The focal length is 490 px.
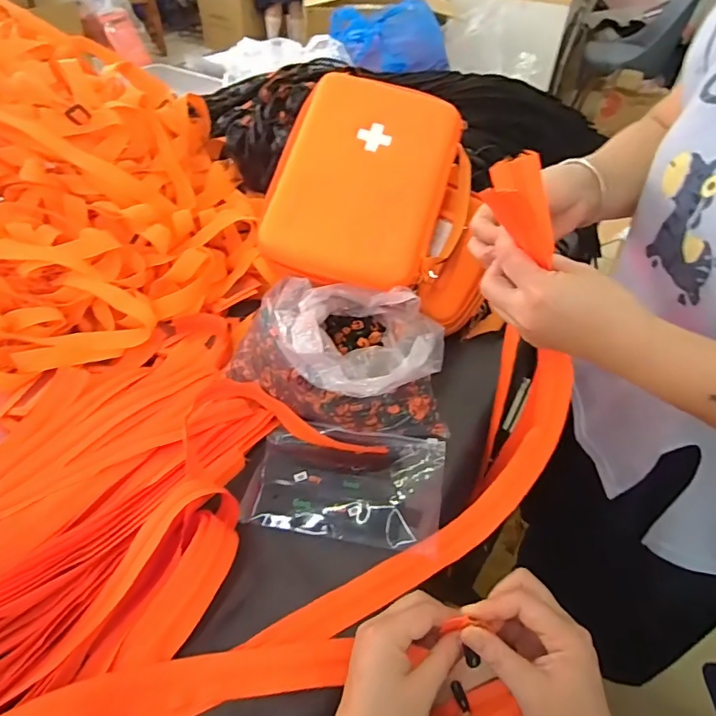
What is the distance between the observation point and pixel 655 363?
0.315 metres

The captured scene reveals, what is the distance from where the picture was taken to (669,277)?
16.64 inches

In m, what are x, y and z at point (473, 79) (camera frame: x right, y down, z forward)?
(0.246, -0.590, 1.051)

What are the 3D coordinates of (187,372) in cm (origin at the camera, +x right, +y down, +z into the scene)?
(-21.4, 1.9, 62.3)

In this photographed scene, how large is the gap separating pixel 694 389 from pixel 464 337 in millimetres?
374

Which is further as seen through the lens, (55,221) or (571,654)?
(55,221)

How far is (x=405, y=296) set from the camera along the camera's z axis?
1.670 ft

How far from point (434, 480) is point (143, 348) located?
0.407 meters

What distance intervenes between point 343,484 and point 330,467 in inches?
1.05

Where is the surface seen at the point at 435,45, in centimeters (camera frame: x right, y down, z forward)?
(17.4, -69.6, 110.9)

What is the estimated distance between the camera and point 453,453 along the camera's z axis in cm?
54.8

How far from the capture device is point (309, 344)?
1.438ft

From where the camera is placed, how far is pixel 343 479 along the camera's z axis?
51.5 cm

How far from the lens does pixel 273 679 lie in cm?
39.5

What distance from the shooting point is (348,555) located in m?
0.468

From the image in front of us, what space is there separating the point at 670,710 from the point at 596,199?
3.314 ft

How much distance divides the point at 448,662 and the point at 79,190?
0.721 m

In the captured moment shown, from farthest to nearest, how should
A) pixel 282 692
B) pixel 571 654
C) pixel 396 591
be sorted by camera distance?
pixel 396 591, pixel 282 692, pixel 571 654

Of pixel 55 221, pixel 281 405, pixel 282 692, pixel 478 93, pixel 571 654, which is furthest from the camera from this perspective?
pixel 478 93

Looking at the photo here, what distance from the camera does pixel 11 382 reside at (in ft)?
1.934

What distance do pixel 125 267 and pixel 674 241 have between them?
643 mm

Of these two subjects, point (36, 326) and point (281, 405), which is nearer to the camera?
point (281, 405)

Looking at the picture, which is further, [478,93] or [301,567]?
[478,93]
